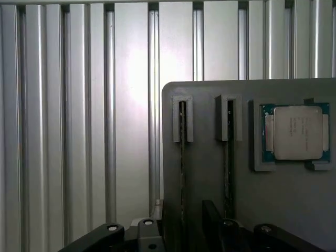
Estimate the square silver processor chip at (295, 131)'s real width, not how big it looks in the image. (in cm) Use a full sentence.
The real-world width of the square silver processor chip at (295, 131) is close to 3.8cm.
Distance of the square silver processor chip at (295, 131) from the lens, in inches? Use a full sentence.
The square silver processor chip at (295, 131) appears at a camera distance of 6.3in.
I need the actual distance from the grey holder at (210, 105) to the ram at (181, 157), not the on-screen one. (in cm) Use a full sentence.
The segment joining the grey holder at (210, 105) and the ram at (181, 157) has a length of 5.0cm.
